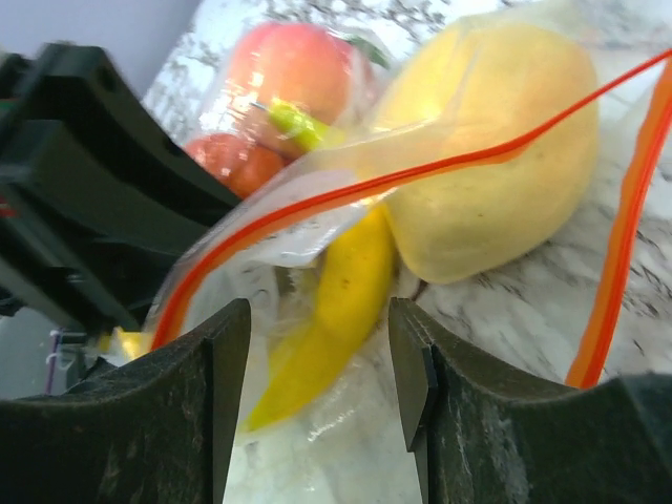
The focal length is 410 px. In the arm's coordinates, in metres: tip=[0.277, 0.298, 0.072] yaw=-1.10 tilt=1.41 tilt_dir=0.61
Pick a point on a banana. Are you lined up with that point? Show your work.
Banana: pixel (313, 354)
Going straight down, the gripper lands at: (403, 337)
Gap right in the picture ≈ -0.032 m
Gap up in the picture ≈ -0.006 m
Picture right, in the arm's axes = (cos(yaw), sin(yaw)) = (cos(-1.10), sin(-1.10)) = (0.454, -0.891)
Picture up, in the arm's axes = (-sin(yaw), cos(yaw)) = (0.891, 0.454)
Move = gap right × picture right + gap up × picture up = -0.032 × (0.454, -0.891) + (-0.006) × (0.891, 0.454) = (-0.020, 0.026) m
Goal = tip + move = (0.277, 0.298) + (-0.020, 0.026) = (0.257, 0.324) m
Distance to move = √((-0.020)² + 0.026²) = 0.033 m
Lined up (within 0.02 m)? 0.033 ≥ 0.02, so no
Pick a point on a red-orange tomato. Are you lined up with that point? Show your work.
Red-orange tomato: pixel (244, 165)
Going straight down, the gripper lands at: (403, 337)
Gap right in the picture ≈ -0.038 m
Gap up in the picture ≈ 0.077 m
Picture right, in the arm's axes = (cos(yaw), sin(yaw)) = (cos(-1.10), sin(-1.10)) = (0.454, -0.891)
Picture up, in the arm's axes = (-sin(yaw), cos(yaw)) = (0.891, 0.454)
Move = gap right × picture right + gap up × picture up = -0.038 × (0.454, -0.891) + 0.077 × (0.891, 0.454) = (0.051, 0.069) m
Goal = tip + move = (0.277, 0.298) + (0.051, 0.069) = (0.328, 0.367) m
Distance to move = √(0.051² + 0.069²) = 0.086 m
Lined up (within 0.02 m)? 0.086 ≥ 0.02, so no
